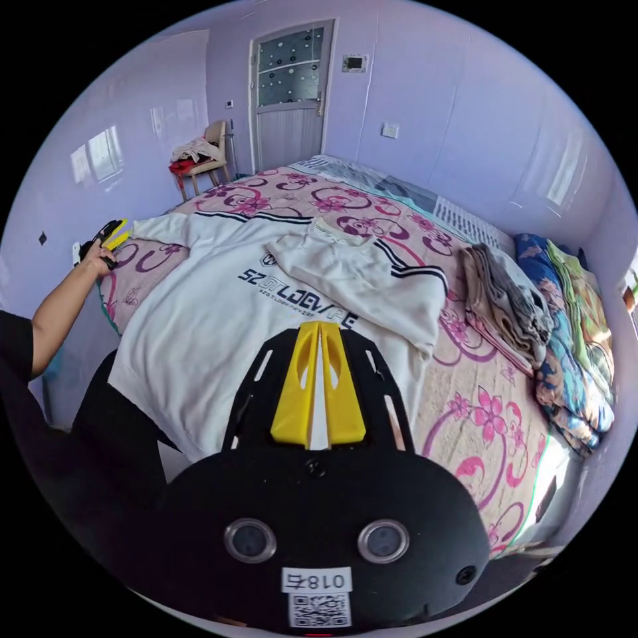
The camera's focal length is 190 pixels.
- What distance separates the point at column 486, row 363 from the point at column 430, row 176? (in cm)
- about 112.8cm
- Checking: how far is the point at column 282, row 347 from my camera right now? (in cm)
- about 9.7cm
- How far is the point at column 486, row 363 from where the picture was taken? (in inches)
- about 12.0in
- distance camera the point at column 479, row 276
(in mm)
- about 387mm
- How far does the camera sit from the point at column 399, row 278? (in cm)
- about 34.1cm
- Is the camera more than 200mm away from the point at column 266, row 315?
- yes
